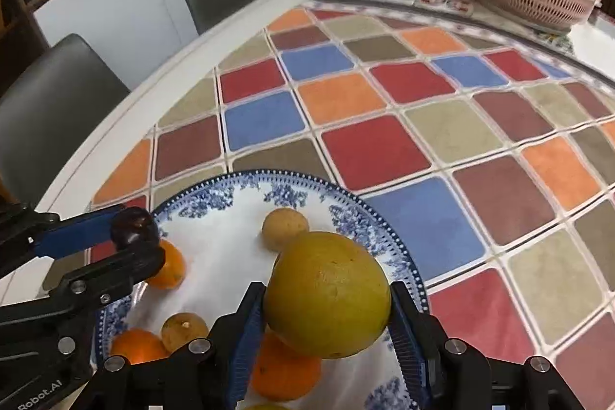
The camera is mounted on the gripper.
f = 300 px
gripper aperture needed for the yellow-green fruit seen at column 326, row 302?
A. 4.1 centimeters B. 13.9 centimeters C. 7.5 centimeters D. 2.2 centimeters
A
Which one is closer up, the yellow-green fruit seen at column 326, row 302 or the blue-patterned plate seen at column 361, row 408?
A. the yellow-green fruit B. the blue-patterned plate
A
